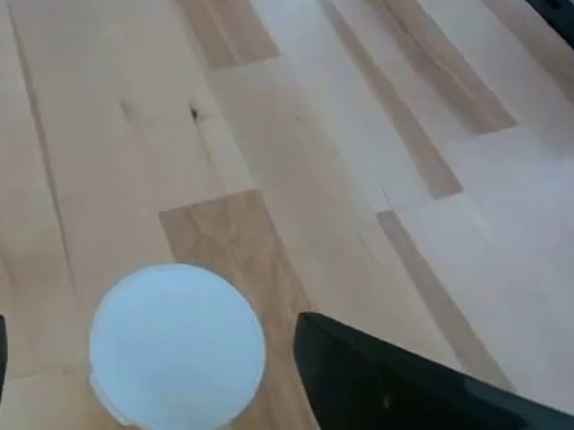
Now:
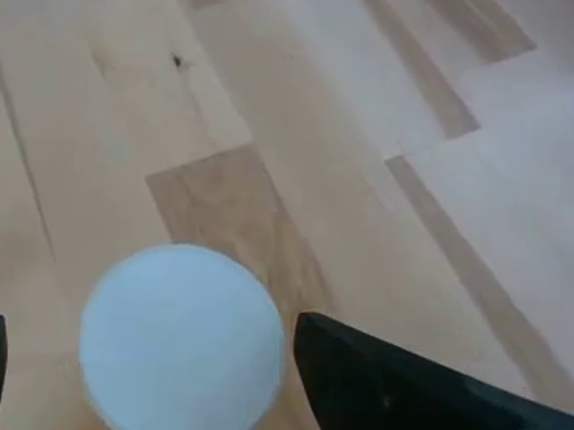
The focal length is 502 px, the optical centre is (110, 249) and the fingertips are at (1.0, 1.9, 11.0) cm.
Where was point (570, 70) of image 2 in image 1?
[548, 147]
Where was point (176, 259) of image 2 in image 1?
[177, 276]
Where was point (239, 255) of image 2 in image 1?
[237, 282]
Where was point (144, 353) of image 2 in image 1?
[147, 352]
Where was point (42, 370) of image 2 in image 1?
[57, 376]
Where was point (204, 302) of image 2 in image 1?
[200, 313]
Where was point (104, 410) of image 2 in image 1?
[112, 397]
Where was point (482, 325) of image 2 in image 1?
[454, 361]
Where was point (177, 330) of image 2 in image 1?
[175, 334]
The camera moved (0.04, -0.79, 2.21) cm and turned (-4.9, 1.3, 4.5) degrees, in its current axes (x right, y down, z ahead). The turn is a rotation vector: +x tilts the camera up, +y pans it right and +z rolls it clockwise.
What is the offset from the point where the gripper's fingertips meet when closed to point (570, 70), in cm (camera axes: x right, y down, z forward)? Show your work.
Match in image 1: (548, 147)
Lens distortion: small
Without the rotation = (548, 147) rotated by (4.9, -1.3, -4.5) degrees = (528, 70)
Disparity in x = 528 - 570 = -42 px
Pixels from centre = 528 - 110 = 418 px
Depth = (focal length · move right - pixels from centre · move ahead) / disparity = (502 · 0.04 - 418 · 2.21) / (-42) = (20.08 - 923.78) / (-42) = -903.7 / (-42) = 21.5 cm
Right of the camera ≈ 20.0 cm
Down from the camera ≈ -7.8 cm
Offset = (right, down, depth) - fingertips = (20.0, -7.8, 21.5) - (1.0, 1.9, 11.0) = (19.0, -9.7, 10.5) cm
Would the fingertips close on that exact spot? no
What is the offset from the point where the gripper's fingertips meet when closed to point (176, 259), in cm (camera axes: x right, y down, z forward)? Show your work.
Match in image 1: (177, 276)
Lens distortion: small
Without the rotation = (177, 276) rotated by (4.9, -1.3, -4.5) degrees = (166, 228)
Disparity in y = 228 - 259 = -31 px
Pixels from centre = 228 - 249 = -21 px
Depth = (focal length · move down - pixels from centre · move ahead) / disparity = (502 · (-0.79) - (-21) · 2.21) / (-31) = (-396.58 - (-46.41)) / (-31) = -350.17 / (-31) = 11.3 cm
Right of the camera = (x - centre x) · depth / focal length = (176 - 110) · 11.3 / 502 = 1.5 cm
Down from the camera = (y - centre y) · depth / focal length = (259 - 249) · 11.3 / 502 = 0.2 cm
Offset = (right, down, depth) - fingertips = (1.5, 0.2, 11.3) - (1.0, 1.9, 11.0) = (0.5, -1.7, 0.3) cm
Would the fingertips close on that exact spot? maybe
